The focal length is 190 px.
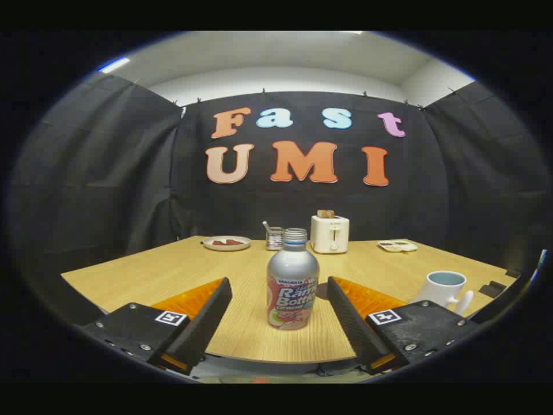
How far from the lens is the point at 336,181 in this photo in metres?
0.841

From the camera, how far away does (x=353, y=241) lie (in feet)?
2.701

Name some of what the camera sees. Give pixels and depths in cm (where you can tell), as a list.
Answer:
- toaster (330,233): 62.2 cm
- plate (226,243)
- small jar (275,237): 68.5 cm
- table (177,271): 42.2 cm
- white cup (445,288)
- bottle (292,280): 19.6 cm

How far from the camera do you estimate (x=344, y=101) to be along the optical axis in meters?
0.839

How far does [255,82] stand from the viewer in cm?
99.0

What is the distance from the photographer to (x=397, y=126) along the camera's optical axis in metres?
0.790

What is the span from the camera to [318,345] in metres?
0.164

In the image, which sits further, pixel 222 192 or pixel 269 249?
pixel 222 192

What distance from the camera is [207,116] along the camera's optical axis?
3.146 ft

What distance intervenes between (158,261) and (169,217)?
532 mm

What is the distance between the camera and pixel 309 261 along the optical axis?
0.206 meters

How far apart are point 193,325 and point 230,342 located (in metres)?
0.159

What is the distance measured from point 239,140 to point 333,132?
0.486m

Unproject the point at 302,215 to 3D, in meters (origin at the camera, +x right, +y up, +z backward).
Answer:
(0.119, -0.044, -0.866)

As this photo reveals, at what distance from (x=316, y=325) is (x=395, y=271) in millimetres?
318

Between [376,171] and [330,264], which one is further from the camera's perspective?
[376,171]

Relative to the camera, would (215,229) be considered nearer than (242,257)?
No

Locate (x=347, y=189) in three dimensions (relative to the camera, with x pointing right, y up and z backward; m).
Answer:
(0.327, 0.096, -0.832)
